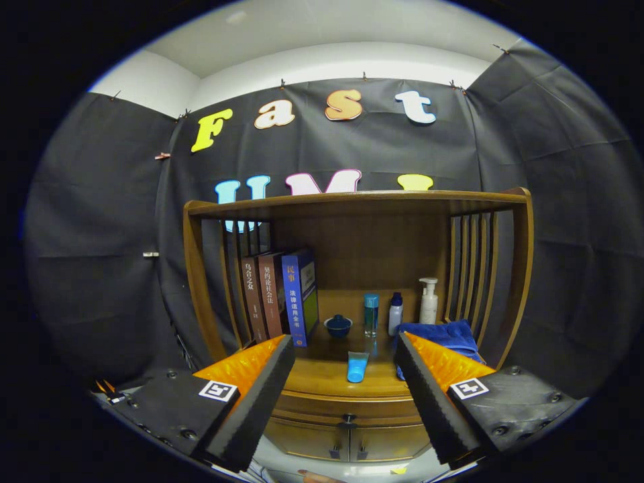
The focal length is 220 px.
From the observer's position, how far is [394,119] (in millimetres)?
842

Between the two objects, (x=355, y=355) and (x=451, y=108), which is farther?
(x=451, y=108)

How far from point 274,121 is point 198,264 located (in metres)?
0.997

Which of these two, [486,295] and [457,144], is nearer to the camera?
[486,295]

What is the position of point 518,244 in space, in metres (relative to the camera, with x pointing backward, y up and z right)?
(-0.225, -0.001, 0.284)

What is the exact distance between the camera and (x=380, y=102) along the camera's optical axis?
2.795ft

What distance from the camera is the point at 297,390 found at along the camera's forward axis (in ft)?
1.030

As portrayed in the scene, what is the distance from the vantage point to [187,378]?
0.064 meters

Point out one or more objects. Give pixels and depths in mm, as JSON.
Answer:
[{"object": "cabinet", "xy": [359, 268], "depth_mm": 606}, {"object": "towel", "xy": [447, 335], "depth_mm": 357}]

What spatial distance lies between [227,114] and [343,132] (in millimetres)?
751

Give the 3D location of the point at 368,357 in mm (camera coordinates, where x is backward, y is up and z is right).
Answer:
(-417, -298, 98)

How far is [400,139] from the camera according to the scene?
33.29 inches

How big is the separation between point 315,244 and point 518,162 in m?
0.898

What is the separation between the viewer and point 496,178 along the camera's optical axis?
69.5 centimetres

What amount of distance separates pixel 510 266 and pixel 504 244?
0.368 feet

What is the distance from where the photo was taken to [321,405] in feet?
0.957

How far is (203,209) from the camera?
318 mm

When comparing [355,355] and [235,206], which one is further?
[355,355]
